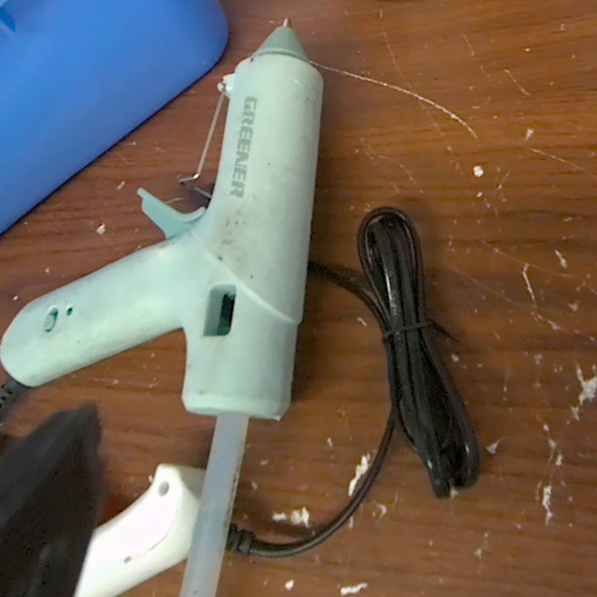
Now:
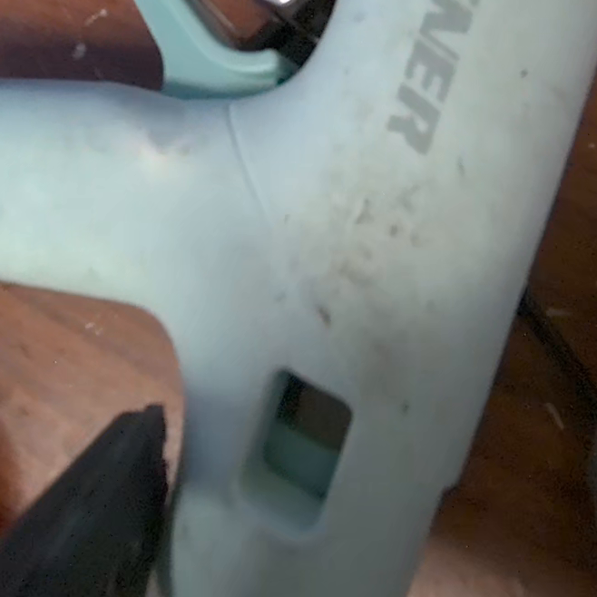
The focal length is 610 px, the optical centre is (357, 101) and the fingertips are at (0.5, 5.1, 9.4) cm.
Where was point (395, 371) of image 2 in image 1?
[245, 264]
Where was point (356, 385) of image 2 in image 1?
[234, 275]
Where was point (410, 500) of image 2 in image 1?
[263, 308]
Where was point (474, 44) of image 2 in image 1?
[250, 161]
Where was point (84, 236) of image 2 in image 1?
[141, 296]
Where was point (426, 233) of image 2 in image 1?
[247, 219]
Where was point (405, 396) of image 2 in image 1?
[250, 272]
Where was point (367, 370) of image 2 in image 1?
[236, 268]
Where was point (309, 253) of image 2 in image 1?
[214, 244]
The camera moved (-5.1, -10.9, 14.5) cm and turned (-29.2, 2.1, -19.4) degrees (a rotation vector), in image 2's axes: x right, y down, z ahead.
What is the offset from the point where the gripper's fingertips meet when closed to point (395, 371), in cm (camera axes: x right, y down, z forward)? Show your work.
Match in image 1: (245, 264)
Lens distortion: small
Corrected for the turn = (245, 264) rotated by (29.2, -2.1, 19.4) degrees = (225, -100)
Disparity in y = -100 - 371 = -471 px
Pixels from centre = -100 - 101 = -201 px
Depth = (focal length × move down - pixels from centre × move ahead) / disparity = (610 × (-10.9) - (-201) × 14.5) / (-471) = (-6649 - (-2914.5)) / (-471) = -3734.5 / (-471) = 7.9 cm
Right of the camera ≈ 0.5 cm
Down from the camera ≈ 3.3 cm
Offset = (right, down, depth) - fingertips = (0.5, 3.3, 7.9) - (0.5, 5.1, 9.4) = (0.0, -1.8, -1.5) cm
If I closed now, would that point be between the fingertips? no
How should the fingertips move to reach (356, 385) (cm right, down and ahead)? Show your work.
Match in image 1: (234, 275)
Lens distortion: small
Corrected for the turn = (234, 275) rotated by (29.2, -2.1, 19.4) degrees = (212, -93)
Disparity in y = -93 - 385 = -478 px
Pixels from centre = -93 - 101 = -194 px
Depth = (focal length × move down - pixels from centre × move ahead) / disparity = (610 × (-10.9) - (-194) × 14.5) / (-478) = (-6649 - (-2813)) / (-478) = -3836 / (-478) = 8.0 cm
Right of the camera ≈ 0.0 cm
Down from the camera ≈ 3.5 cm
Offset = (right, down, depth) - fingertips = (0.0, 3.5, 8.0) - (0.5, 5.1, 9.4) = (-0.5, -1.6, -1.4) cm
If I closed now, would that point be between the fingertips? no
